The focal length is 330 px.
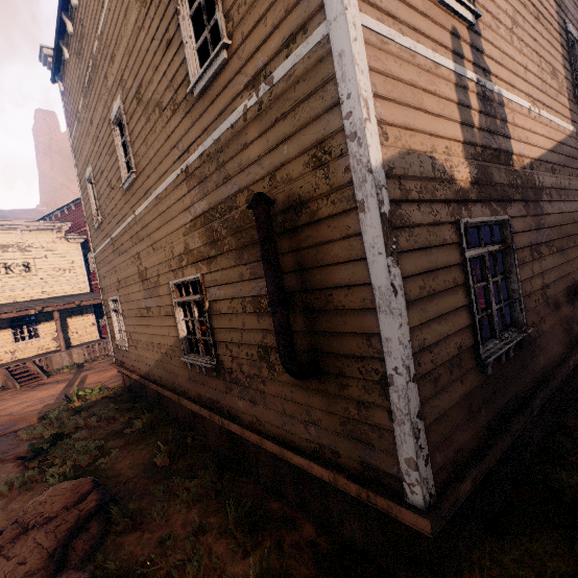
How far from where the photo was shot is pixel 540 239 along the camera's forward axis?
203 inches

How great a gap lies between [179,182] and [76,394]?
10008 millimetres

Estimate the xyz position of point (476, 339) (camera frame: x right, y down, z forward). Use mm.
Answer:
(1941, 528, 3524)

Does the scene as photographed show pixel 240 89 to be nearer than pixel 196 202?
Yes

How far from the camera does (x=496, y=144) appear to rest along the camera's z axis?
432 cm

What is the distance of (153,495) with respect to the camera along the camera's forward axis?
17.3ft

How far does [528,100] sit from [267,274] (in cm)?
525

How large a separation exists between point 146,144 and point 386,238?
213 inches

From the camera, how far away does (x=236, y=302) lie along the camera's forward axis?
4.57 metres

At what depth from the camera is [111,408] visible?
985 centimetres

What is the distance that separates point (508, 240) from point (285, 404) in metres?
3.50

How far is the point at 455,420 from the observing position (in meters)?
3.17

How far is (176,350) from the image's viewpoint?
6.72m

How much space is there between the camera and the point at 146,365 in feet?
28.7

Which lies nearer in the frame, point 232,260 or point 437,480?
point 437,480

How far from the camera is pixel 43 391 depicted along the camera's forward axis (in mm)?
13818

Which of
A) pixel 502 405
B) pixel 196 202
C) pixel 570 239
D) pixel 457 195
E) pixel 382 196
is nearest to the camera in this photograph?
pixel 382 196

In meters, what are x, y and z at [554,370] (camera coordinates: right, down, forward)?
(3.90, 1.21, 5.02)

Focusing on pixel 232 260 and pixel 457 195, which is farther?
pixel 232 260

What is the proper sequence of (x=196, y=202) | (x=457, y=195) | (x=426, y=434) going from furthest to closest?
1. (x=196, y=202)
2. (x=457, y=195)
3. (x=426, y=434)

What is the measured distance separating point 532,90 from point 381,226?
16.6 ft

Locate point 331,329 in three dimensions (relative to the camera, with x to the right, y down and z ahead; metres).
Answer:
(0.40, 0.39, 3.23)

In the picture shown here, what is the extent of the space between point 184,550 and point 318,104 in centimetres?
518
